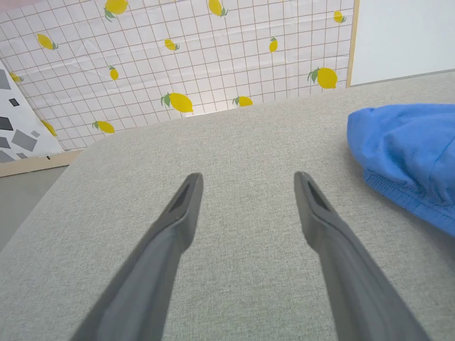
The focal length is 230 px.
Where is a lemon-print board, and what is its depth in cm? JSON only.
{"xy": [121, 63], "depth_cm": 82.4}
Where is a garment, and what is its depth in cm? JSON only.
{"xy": [450, 158], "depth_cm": 17.6}
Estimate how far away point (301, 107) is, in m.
0.396
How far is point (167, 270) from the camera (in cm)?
6.8
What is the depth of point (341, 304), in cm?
6.1
